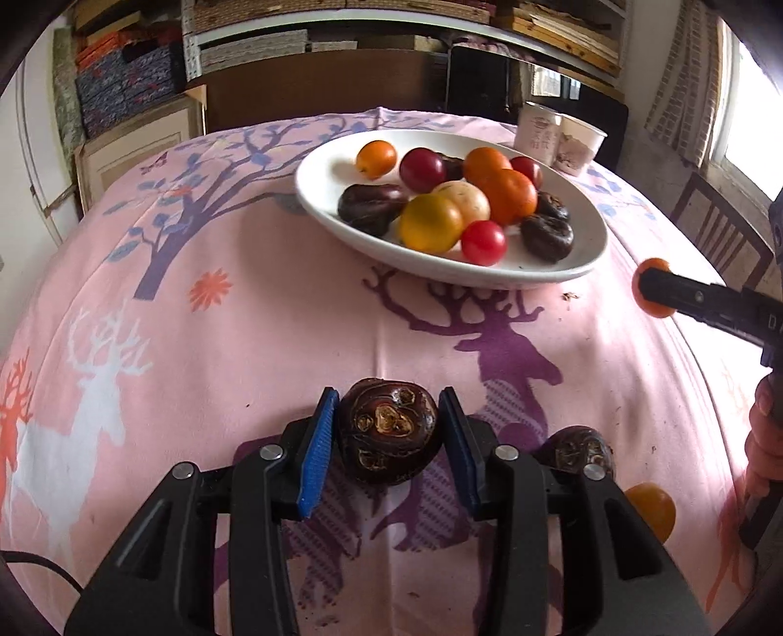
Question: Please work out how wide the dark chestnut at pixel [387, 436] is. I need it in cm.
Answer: My estimate is 3.7 cm.

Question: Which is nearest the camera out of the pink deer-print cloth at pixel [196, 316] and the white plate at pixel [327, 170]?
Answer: The pink deer-print cloth, by the look of it.

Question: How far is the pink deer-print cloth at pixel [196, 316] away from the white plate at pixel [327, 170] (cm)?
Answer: About 16.3 cm apart.

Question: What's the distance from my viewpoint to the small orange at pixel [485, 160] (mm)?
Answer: 214 mm or so.

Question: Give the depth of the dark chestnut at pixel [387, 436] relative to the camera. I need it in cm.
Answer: Maybe 9.9 cm.

